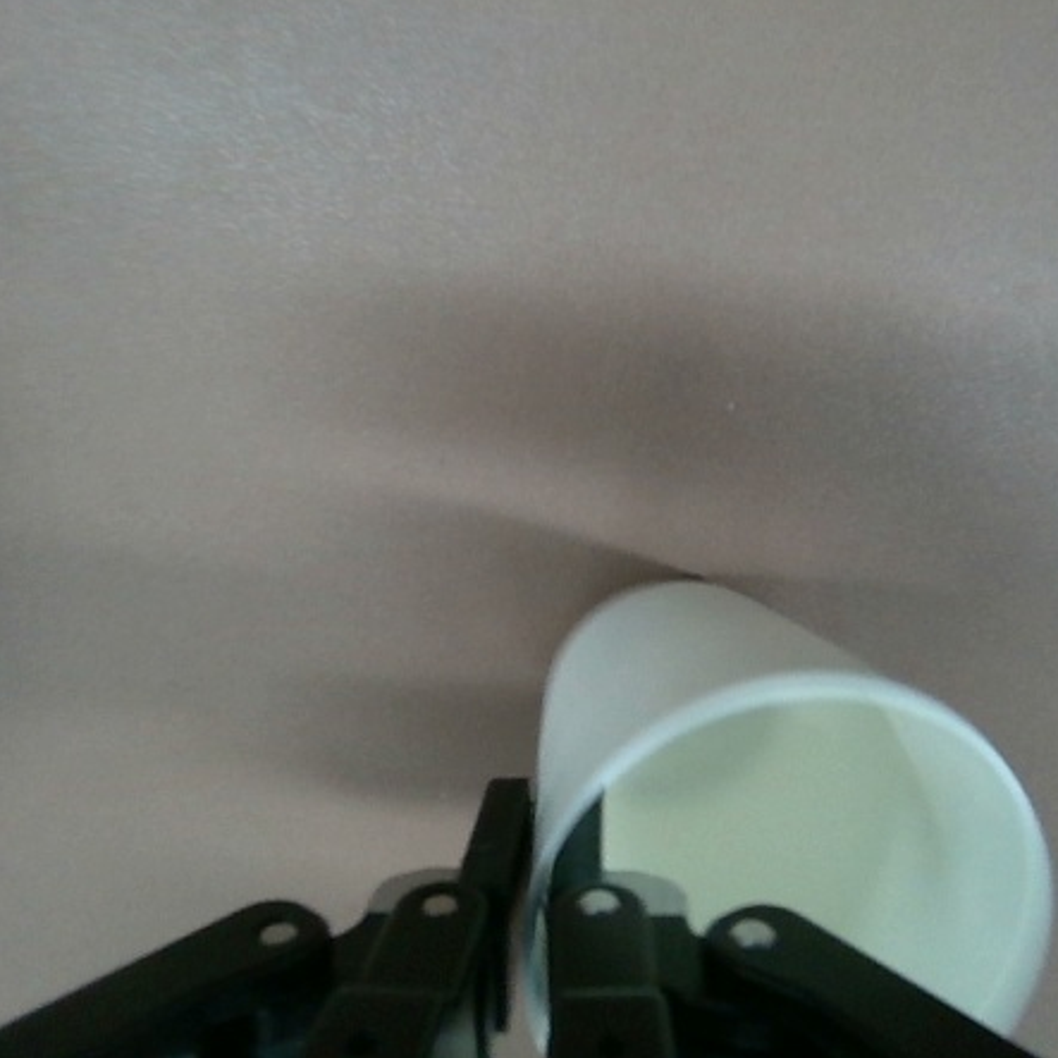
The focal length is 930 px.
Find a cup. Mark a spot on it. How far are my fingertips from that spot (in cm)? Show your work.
Where the fingertips would meet: pixel (541, 866), depth: about 16.4 cm
Cup: pixel (765, 770), depth: about 22.1 cm
Ahead = object depth - fingertip depth = 22.1 - 16.4 = 5.7 cm
Right of the fingertips: about 5.0 cm
Down from the fingertips: about -0.2 cm
Distance = sqrt(ahead^2 + right^2 + down^2) = sqrt(5.7^2 + 5.0^2 + (-0.2)^2) = 7.6 cm
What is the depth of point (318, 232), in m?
0.182
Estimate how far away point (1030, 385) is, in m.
0.204
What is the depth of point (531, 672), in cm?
21.2
